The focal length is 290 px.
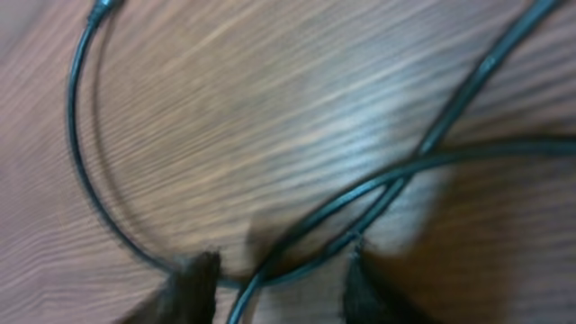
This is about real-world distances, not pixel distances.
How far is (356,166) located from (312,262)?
37 mm

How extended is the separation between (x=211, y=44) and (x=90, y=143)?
0.307ft

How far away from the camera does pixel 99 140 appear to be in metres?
0.156

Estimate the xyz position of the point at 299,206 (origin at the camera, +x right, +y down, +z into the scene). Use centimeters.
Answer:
(0.5, 1.7, 10.6)

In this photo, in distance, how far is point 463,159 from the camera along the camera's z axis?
8.3 centimetres

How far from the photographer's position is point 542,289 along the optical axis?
7.6cm

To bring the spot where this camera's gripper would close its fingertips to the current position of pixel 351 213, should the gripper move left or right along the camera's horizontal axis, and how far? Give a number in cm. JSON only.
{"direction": "right", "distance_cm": 2.2}

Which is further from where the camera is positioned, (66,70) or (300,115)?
(66,70)

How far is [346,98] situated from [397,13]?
0.099 ft

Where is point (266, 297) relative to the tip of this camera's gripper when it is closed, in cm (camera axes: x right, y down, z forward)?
(-0.7, 1.8, 1.8)

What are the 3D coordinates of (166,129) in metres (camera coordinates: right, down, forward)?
(-0.055, -0.015, 0.134)

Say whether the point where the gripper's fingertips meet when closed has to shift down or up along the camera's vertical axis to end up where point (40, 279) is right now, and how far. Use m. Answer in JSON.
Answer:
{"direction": "down", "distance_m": 0.041}

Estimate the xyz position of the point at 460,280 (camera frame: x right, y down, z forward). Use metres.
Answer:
(0.051, 0.035, 0.084)

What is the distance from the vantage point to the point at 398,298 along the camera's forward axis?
64mm

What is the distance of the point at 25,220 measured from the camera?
0.626 feet

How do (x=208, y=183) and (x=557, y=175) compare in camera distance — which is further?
(x=208, y=183)

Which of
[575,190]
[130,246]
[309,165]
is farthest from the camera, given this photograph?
[130,246]

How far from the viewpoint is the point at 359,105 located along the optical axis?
0.096m

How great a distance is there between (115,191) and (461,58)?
160mm

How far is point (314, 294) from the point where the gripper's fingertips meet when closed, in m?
0.019

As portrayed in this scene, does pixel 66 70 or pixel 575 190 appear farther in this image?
pixel 66 70

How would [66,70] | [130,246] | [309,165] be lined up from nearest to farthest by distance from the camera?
[309,165], [130,246], [66,70]

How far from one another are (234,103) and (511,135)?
0.092m

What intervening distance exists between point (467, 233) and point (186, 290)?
77 millimetres

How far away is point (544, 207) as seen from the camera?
76mm

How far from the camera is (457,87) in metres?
0.084

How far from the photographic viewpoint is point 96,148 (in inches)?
6.18
